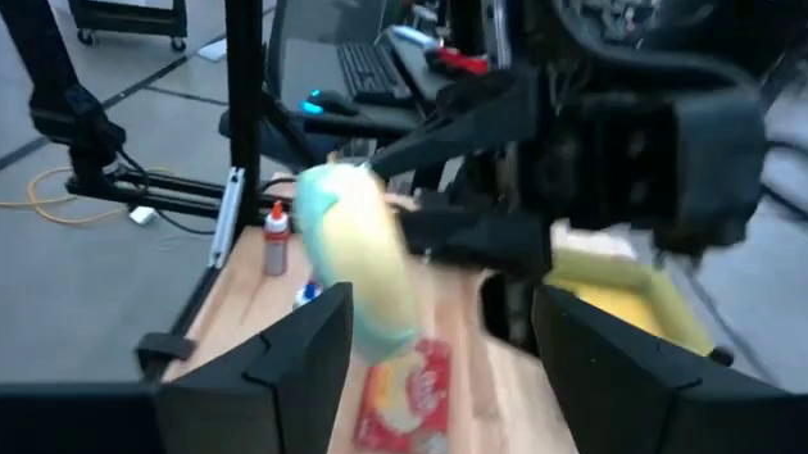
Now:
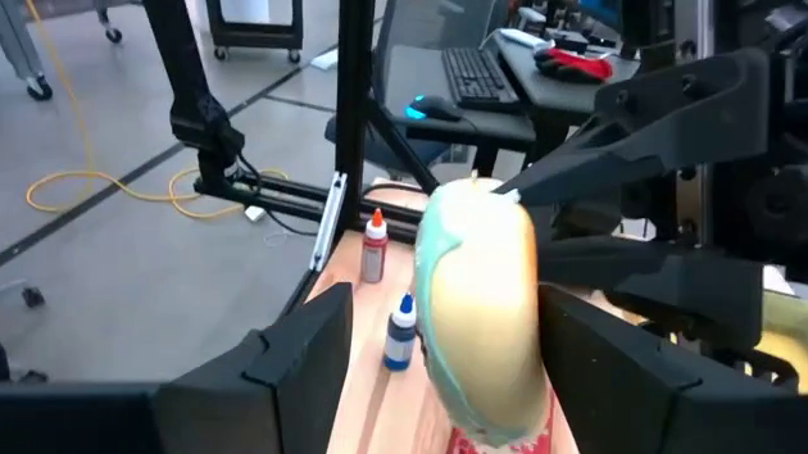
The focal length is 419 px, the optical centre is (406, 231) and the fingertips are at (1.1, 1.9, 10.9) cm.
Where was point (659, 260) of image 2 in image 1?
[475, 218]
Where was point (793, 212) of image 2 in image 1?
[559, 181]
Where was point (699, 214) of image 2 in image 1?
[509, 186]
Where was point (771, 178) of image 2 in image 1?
[547, 156]
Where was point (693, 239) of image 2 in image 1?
[506, 205]
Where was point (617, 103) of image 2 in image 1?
[449, 100]
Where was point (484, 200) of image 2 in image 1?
[343, 171]
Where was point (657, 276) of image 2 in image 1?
[473, 230]
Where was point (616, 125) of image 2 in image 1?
[450, 117]
